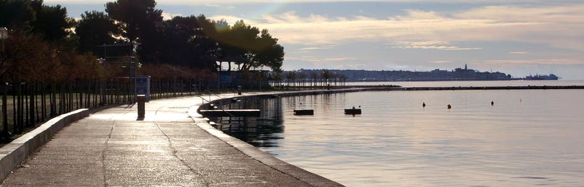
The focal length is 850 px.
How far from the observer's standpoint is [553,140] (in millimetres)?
43562

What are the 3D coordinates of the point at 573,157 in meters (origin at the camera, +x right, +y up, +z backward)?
(11.22, -2.54, -33.81)

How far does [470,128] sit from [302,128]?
455 inches

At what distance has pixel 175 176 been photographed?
16875mm

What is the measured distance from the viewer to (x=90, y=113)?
45.1 metres

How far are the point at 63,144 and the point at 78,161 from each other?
4887mm

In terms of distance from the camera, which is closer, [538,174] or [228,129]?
[538,174]

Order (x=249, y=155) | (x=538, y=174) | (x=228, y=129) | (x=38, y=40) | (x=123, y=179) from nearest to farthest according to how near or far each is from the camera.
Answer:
1. (x=123, y=179)
2. (x=249, y=155)
3. (x=538, y=174)
4. (x=38, y=40)
5. (x=228, y=129)

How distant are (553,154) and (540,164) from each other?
514cm

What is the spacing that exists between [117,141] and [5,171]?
30.5 ft

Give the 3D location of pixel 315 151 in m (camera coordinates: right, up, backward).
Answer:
(0.95, -2.30, -33.97)

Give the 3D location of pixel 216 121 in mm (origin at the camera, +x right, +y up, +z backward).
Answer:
(-4745, -1784, -53531)

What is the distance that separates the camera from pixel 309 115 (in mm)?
68875

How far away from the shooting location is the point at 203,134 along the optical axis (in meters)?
29.3

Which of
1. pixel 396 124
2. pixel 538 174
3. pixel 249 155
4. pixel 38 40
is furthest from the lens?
pixel 396 124

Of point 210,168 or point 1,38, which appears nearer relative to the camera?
point 210,168

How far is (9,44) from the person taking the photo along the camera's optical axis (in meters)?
31.9

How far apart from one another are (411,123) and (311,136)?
17452mm

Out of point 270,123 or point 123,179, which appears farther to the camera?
point 270,123

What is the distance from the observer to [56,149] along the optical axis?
2242 centimetres

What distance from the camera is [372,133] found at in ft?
155

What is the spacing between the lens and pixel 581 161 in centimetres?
3180

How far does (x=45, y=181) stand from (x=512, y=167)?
17981mm
